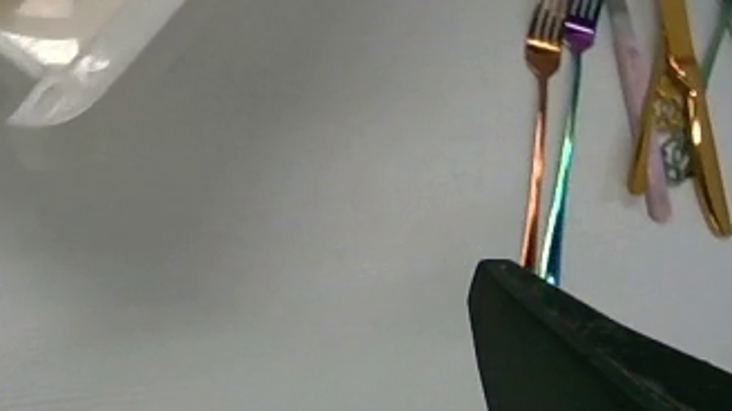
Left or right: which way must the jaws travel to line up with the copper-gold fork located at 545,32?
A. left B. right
B. right
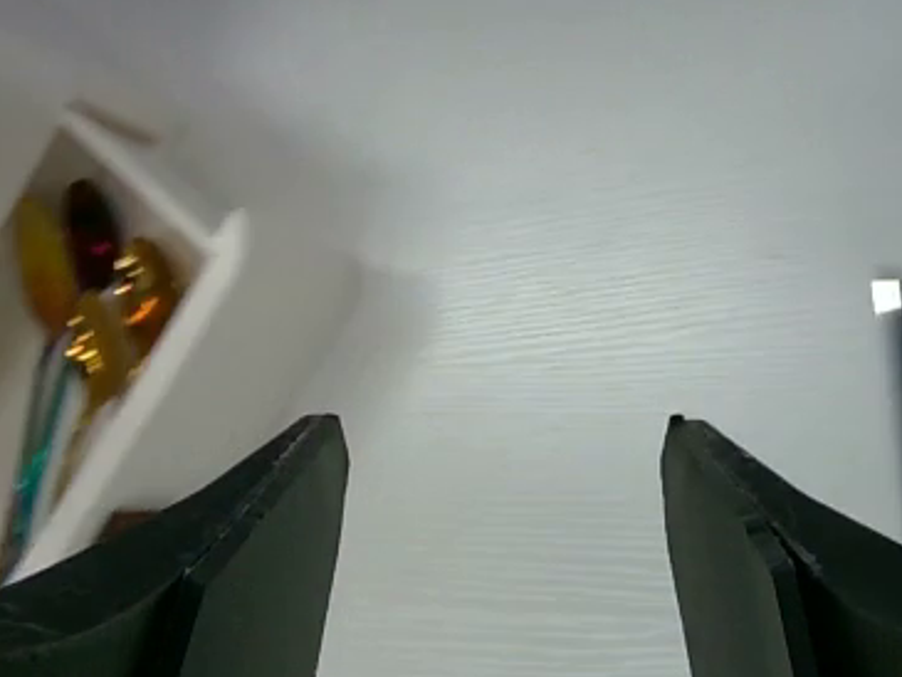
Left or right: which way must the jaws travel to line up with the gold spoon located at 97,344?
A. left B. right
A. left
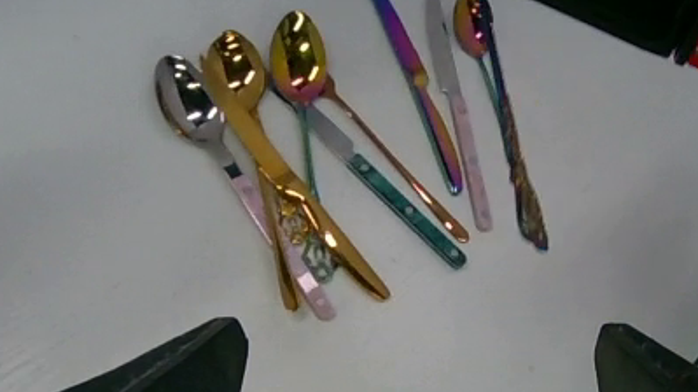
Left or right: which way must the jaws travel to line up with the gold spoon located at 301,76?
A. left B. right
A. left
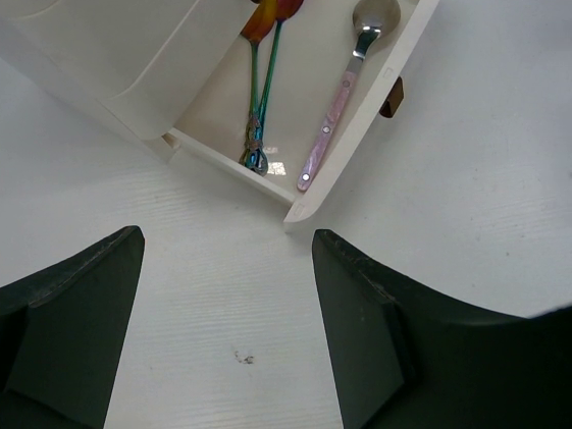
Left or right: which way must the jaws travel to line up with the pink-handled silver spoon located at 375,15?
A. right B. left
A. right
